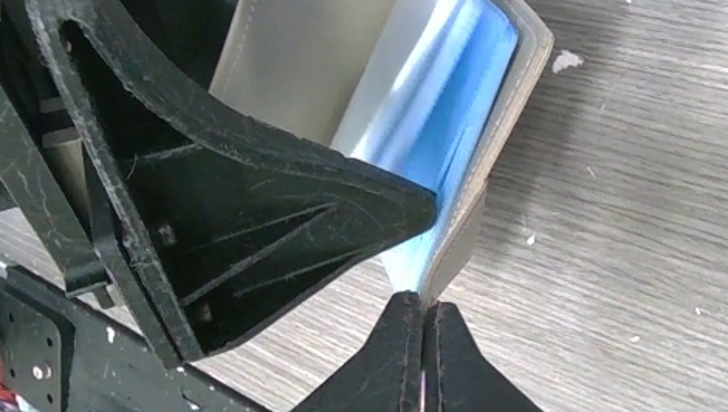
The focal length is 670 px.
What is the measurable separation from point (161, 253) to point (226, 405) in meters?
0.216

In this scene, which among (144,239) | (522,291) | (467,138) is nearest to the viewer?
(144,239)

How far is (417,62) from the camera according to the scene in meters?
0.190

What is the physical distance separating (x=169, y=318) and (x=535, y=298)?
13.3 centimetres

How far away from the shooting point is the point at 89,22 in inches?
4.49

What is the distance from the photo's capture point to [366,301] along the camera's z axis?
0.285 metres

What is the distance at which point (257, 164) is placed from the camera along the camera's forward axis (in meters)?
0.153

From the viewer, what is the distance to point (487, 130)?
0.184m

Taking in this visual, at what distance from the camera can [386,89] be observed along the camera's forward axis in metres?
0.197

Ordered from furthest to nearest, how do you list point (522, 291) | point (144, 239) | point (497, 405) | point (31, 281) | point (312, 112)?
point (31, 281) → point (522, 291) → point (312, 112) → point (144, 239) → point (497, 405)

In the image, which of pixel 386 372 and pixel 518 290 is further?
pixel 518 290

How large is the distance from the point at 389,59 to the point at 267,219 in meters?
0.059

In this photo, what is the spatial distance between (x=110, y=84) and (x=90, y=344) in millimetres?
320

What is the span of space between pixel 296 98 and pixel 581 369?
0.449ft

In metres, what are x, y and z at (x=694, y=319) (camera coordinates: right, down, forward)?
(0.108, 0.037, 0.207)

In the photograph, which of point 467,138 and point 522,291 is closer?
point 467,138

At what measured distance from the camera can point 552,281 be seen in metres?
0.234

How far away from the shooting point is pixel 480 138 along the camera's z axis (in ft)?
0.608

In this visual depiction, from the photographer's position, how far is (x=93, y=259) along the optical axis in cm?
17.8

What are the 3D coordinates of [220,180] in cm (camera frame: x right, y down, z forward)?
(-3.3, -0.6, 16.0)

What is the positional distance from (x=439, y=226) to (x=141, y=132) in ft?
0.297

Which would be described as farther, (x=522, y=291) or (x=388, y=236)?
(x=522, y=291)

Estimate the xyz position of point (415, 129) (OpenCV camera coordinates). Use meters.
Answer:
(0.015, -0.022, 0.194)
